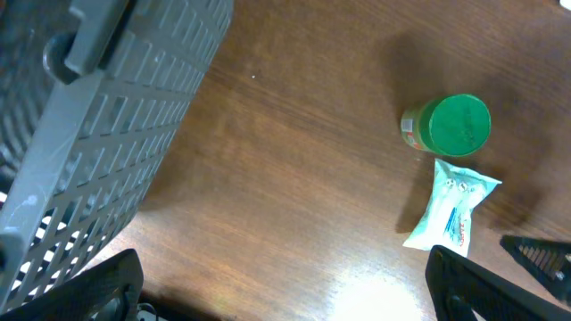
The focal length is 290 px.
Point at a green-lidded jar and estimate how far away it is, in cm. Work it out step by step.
Position in the image: (447, 126)
Opposite edges: (438, 99), (454, 156)
Size in pixels = sqrt((454 - 438)**2 + (156 - 99)**2) = 59 px
Physical size ~ 6.4 cm
Depth = focal length * physical size / size in pixels = 290 * 6.4 / 59 = 31.5 cm
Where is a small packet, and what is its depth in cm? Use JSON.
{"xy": [462, 187], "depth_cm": 35.6}
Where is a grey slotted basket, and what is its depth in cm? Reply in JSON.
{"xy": [113, 114], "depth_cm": 18.3}
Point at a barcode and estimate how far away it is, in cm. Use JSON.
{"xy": [407, 121], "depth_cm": 36.0}
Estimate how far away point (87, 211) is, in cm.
22.7
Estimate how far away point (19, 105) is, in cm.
37.4
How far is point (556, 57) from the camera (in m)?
0.37
